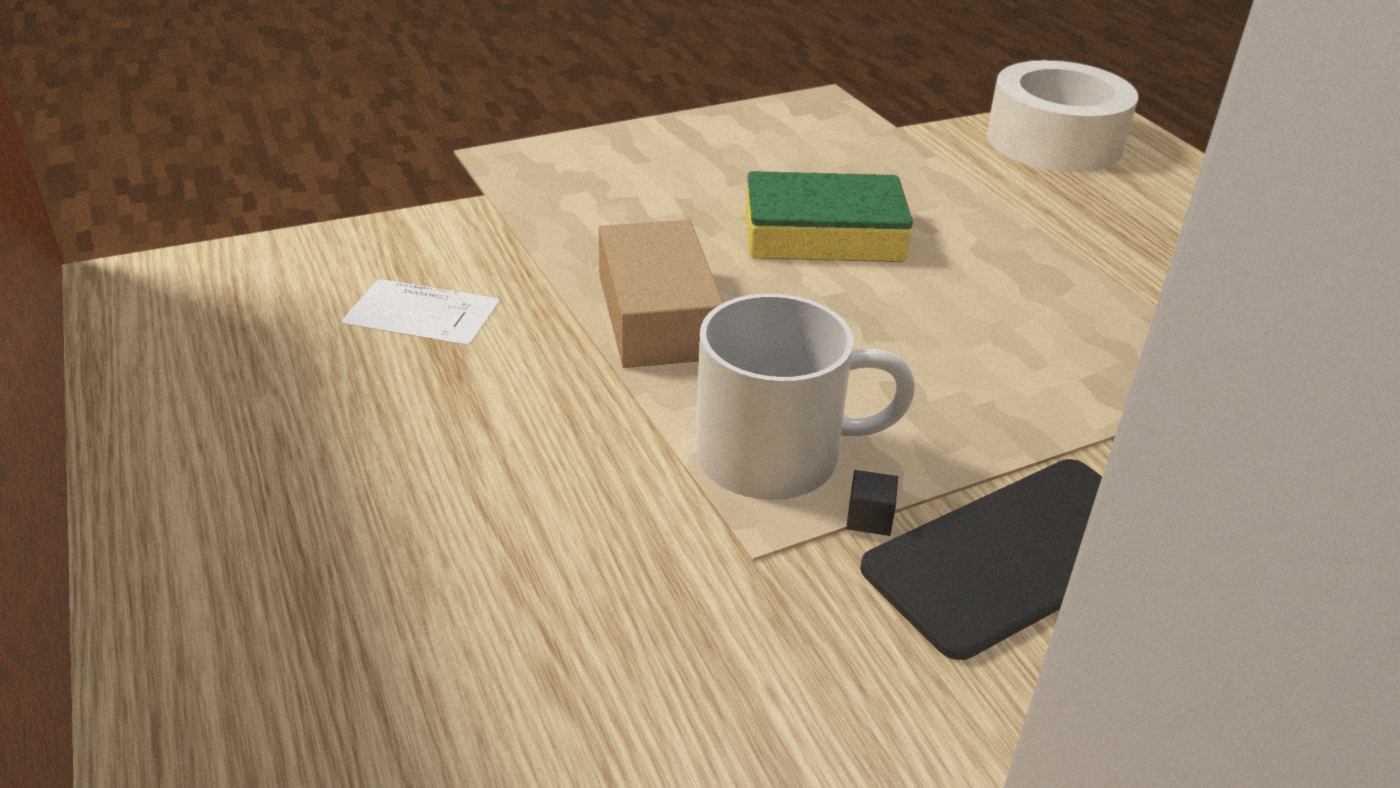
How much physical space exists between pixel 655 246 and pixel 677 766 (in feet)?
1.173

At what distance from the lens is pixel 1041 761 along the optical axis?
0.356 meters

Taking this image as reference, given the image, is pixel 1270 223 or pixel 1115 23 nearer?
pixel 1270 223

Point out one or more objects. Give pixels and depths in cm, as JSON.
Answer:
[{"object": "card", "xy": [421, 311], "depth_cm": 75.8}, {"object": "box", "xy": [656, 290], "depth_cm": 71.0}]

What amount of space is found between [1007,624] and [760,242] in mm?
348

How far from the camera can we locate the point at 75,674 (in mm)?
522

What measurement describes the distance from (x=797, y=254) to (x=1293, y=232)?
1.944 ft

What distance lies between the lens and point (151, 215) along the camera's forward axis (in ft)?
6.922

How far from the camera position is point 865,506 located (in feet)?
1.954

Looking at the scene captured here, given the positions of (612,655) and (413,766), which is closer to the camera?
(413,766)

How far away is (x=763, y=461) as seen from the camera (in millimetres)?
609

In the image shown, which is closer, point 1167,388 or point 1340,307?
point 1340,307

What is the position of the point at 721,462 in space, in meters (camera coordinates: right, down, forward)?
(0.011, 0.036, 0.622)

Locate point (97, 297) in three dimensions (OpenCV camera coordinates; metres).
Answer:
(-0.385, -0.062, 0.759)

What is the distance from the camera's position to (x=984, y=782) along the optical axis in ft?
1.621

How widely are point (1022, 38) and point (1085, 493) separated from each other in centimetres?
258.2

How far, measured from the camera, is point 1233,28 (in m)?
3.068

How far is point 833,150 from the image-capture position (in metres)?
0.961
